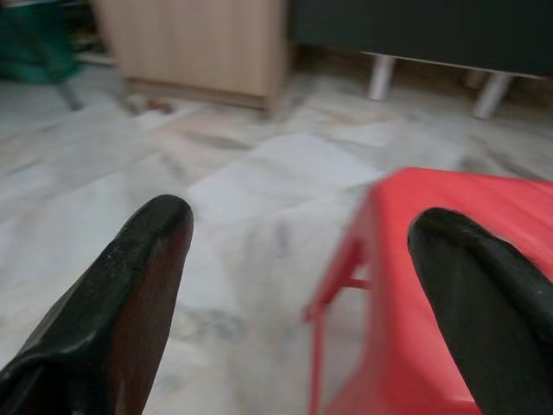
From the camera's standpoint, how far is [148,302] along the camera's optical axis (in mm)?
69

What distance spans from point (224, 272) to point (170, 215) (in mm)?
747

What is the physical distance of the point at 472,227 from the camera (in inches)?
3.18

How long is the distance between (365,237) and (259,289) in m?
0.456

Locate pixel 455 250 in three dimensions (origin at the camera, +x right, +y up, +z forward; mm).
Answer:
(40, -10, 79)

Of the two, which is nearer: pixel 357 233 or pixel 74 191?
pixel 357 233

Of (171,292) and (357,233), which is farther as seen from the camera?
(357,233)

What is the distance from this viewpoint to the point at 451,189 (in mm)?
393

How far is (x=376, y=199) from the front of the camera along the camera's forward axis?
0.381 metres

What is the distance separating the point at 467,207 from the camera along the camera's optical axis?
1.230 ft

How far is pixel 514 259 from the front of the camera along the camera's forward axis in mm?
70

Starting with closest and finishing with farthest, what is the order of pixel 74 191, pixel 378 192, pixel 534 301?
pixel 534 301 < pixel 378 192 < pixel 74 191

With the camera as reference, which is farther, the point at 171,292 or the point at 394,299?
the point at 394,299

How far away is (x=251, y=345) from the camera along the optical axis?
70.7 centimetres

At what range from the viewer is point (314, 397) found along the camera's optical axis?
54.6cm

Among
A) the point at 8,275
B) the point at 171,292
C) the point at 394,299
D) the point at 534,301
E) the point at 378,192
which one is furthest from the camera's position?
the point at 8,275

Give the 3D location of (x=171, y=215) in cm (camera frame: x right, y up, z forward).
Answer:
(-2.7, -0.2, 8.9)

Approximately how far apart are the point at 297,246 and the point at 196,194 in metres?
0.319

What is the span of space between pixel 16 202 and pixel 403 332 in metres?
1.019

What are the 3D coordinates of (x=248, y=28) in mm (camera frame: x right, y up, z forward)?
(-89, 524, 1013)

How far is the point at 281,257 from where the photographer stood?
0.847m

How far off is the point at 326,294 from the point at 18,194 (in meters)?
0.866

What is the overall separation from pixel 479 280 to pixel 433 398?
0.220m
